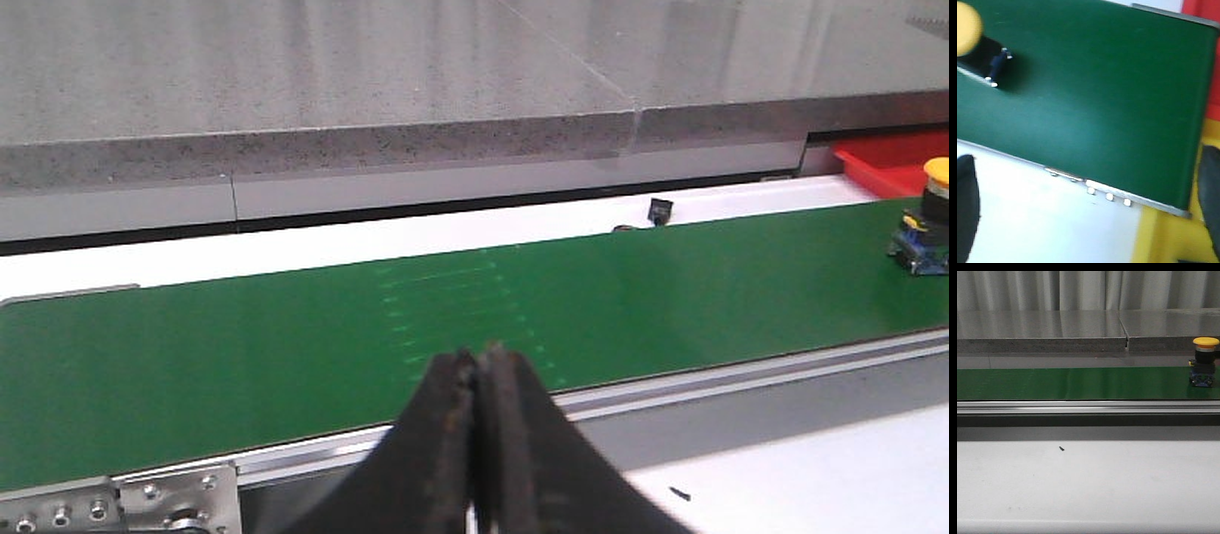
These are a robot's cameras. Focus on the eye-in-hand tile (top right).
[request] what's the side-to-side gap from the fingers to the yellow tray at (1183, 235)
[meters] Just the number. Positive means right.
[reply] 0.084
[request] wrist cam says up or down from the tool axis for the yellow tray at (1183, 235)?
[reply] down
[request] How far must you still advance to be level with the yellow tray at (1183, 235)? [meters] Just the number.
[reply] 0.159
